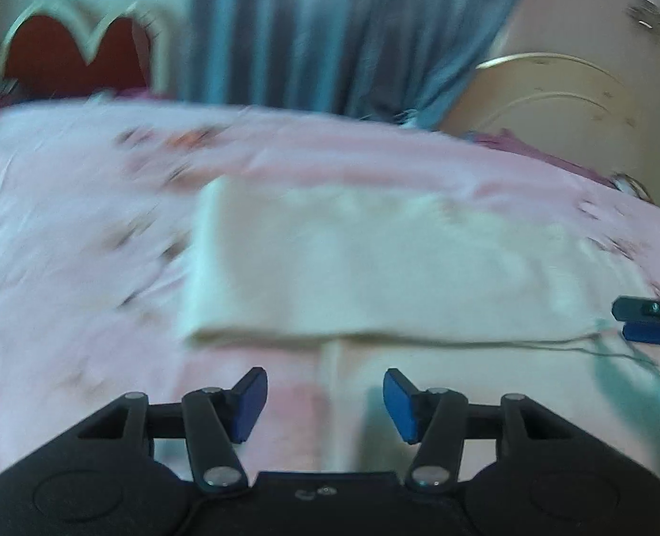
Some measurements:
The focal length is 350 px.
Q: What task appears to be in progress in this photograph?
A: Folding a piece of fabric
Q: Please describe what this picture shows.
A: A dark gripper with blue-tipped fingers is positioned before a partly folded, pale piece of fabric on a pink patterned bed, with curtains and headboard-like panels in the background.
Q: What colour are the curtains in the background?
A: Blue
Q: Of the point at <138, 142> and the pink floral bed sheet near <52, 264>, which one is farther from the camera?
A: The point at <138, 142>.
Q: camera to the cream rounded headboard near <550, 93> distance pls
A: 1325 mm.
